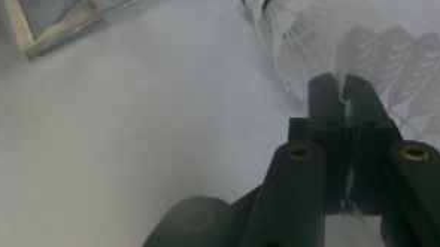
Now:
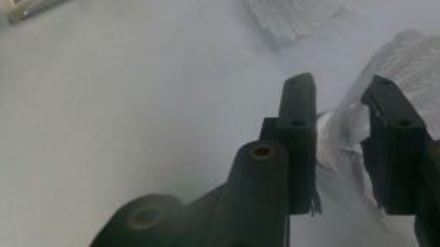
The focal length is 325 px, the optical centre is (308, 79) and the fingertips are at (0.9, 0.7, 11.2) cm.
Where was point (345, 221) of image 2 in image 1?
out of view
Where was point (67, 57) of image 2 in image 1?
[85, 102]
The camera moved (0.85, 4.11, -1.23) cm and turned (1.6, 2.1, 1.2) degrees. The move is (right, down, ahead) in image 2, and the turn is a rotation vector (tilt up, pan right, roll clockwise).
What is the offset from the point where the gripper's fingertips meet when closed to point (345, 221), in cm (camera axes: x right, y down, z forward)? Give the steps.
In image 1: out of view, so can't triangulate
Depth ≈ 13.7 cm
Right of the camera = (x - centre x) × depth / focal length = (345 - 308) × 13.7 / 325 = 1.6 cm
Down from the camera = (y - centre y) × depth / focal length = (221 - 79) × 13.7 / 325 = 6.0 cm
Offset = (right, down, depth) - fingertips = (1.6, 6.0, 13.7) - (0.9, 0.7, 11.2) = (0.7, 5.3, 2.5) cm
Between the fingers? no
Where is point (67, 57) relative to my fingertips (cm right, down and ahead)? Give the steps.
In image 1: (85, 102)
Lens distortion: small
Corrected for the turn = (85, 102) rotated by (-1.6, -2.1, -1.2) degrees = (67, 117)
Parallax in y = 117 - 57 = 60 px
Pixels from centre = 117 - 79 = 38 px
Depth = (focal length × move down - pixels from centre × move ahead) / parallax = (325 × 4.11 - 38 × (-1.23)) / 60 = (1335.75 - (-46.74)) / 60 = 1382.49 / 60 = 23.0 cm
Right of the camera = (x - centre x) × depth / focal length = (67 - 308) × 23.0 / 325 = -17.1 cm
Down from the camera = (y - centre y) × depth / focal length = (57 - 79) × 23.0 / 325 = -1.6 cm
Offset = (right, down, depth) - fingertips = (-17.1, -1.6, 23.0) - (0.9, 0.7, 11.2) = (-18.0, -2.3, 11.8) cm
Between the fingers? no
